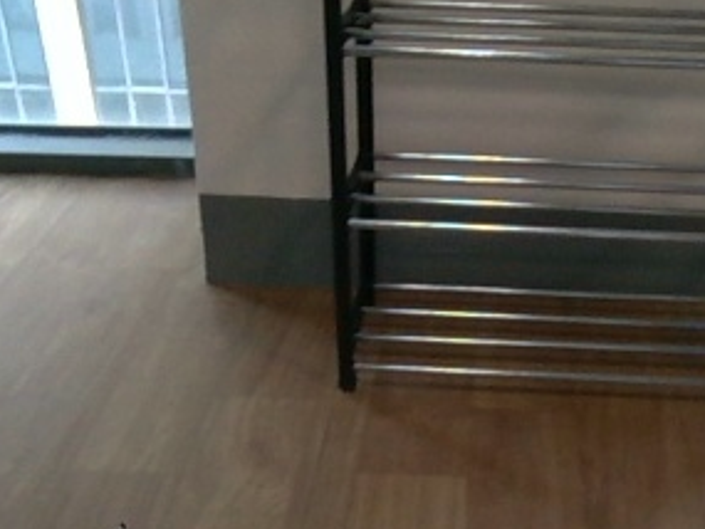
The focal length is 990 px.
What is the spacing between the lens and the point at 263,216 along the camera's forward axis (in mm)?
1211

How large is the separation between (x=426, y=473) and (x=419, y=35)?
434 millimetres

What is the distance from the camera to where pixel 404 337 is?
1080 mm

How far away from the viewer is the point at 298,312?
3.769ft

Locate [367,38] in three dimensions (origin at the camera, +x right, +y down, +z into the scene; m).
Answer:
(0.018, -0.225, 1.016)

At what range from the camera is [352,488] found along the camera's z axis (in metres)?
0.862

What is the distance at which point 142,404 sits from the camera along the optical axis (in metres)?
0.995

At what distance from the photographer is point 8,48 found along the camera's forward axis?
1770 mm

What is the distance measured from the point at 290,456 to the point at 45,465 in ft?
0.728

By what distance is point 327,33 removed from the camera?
0.894 metres

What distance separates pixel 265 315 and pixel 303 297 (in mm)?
74

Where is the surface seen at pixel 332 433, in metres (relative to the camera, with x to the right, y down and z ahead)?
(-0.017, 0.161, 0.933)

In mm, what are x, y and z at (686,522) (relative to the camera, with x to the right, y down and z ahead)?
(285, 220, 803)

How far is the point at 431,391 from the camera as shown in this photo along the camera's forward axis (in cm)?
98.9

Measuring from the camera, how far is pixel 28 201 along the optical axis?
4.771 feet

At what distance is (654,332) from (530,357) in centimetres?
17.0
